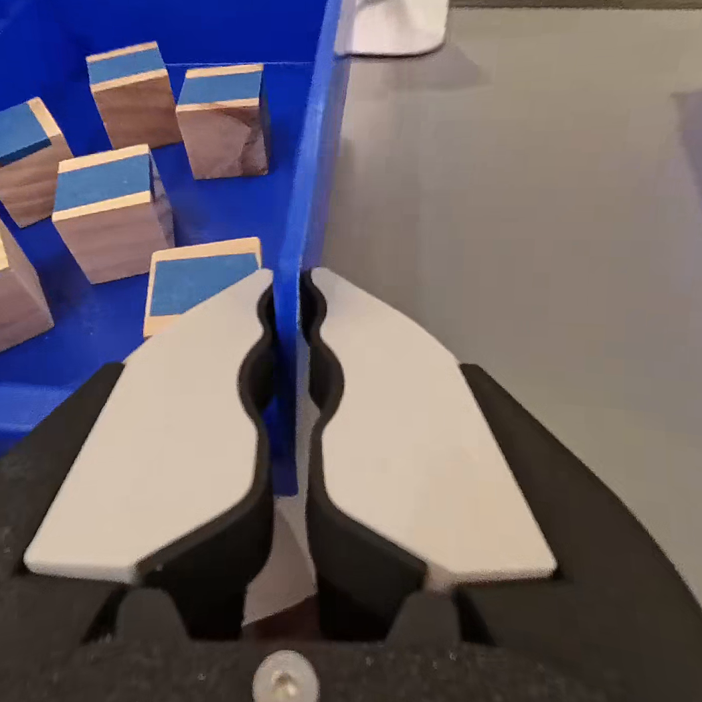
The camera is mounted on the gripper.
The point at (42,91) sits 11.5 inches from the camera.
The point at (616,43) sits 15.5 inches from the camera.
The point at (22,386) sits 5.3 inches from the camera.
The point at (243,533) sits 2.8 inches from the camera.
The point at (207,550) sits 2.6 inches from the camera.
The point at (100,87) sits 9.6 inches from the camera.
